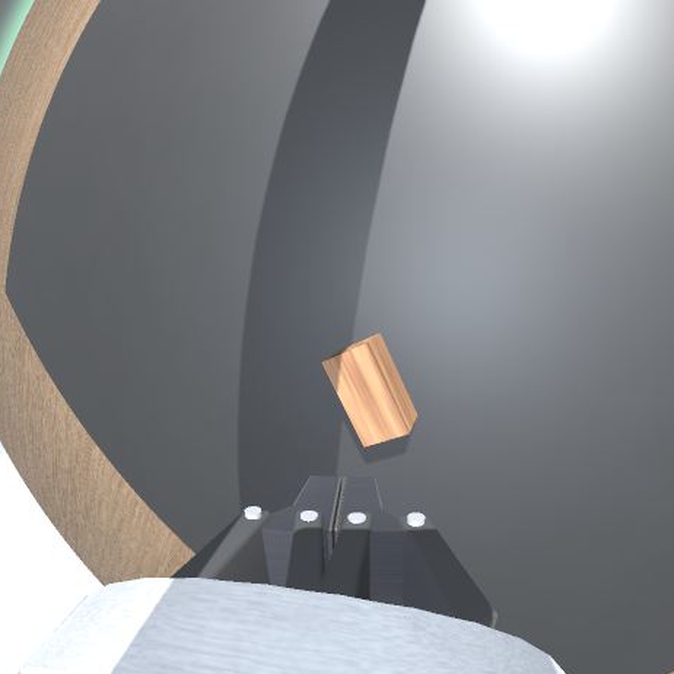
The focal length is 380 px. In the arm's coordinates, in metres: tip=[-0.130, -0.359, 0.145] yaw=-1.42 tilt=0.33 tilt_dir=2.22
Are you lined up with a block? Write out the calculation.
Block: at (371, 391)
Going straight down, the gripper lands at: (416, 381)
Offset right in the image ~ -0.022 m
Offset up in the image ~ 0.000 m
Image right, in the arm's axes = (cos(yaw), sin(yaw)) = (cos(-1.42), sin(-1.42)) = (0.150, -0.989)
Image up, in the arm's axes = (-sin(yaw), cos(yaw)) = (0.989, 0.150)
Move = offset right * image right + offset up * image up = -0.022 * (0.150, -0.989) + 0.000 * (0.989, 0.150) = (-0.003, 0.022) m
New position = tip + move = (-0.130, -0.359) + (-0.003, 0.022) = (-0.133, -0.337) m
Length of the move = sqrt((-0.003)**2 + 0.022**2) = 0.022 m
Lined up (within 0.02 m)? 0.022 >= 0.02, so no
